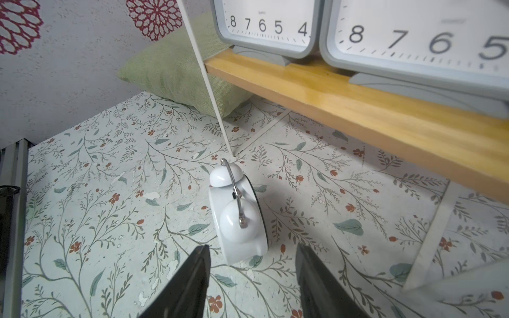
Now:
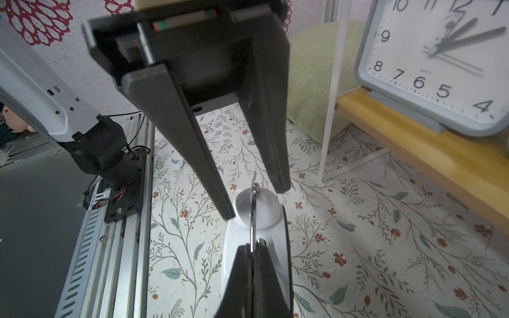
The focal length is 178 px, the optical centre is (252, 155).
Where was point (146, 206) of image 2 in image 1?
[15, 261]
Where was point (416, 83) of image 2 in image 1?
[261, 27]
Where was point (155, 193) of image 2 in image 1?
[29, 239]
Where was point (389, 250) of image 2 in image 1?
[296, 195]
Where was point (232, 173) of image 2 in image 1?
[138, 180]
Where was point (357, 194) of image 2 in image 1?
[265, 157]
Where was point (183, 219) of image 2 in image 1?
[73, 254]
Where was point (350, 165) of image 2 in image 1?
[257, 134]
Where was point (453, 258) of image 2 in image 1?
[342, 182]
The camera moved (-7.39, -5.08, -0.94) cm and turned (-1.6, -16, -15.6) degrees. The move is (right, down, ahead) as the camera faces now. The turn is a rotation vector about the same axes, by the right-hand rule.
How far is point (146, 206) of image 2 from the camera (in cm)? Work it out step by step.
Same point in image 1: (15, 261)
Lens distortion: small, but non-square pixels can throw off triangulation
Estimated depth ≈ 37.0 cm
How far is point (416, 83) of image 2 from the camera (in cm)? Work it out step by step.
Same point in image 1: (261, 27)
Lens distortion: small, but non-square pixels can throw off triangulation
Estimated depth ≈ 18.3 cm
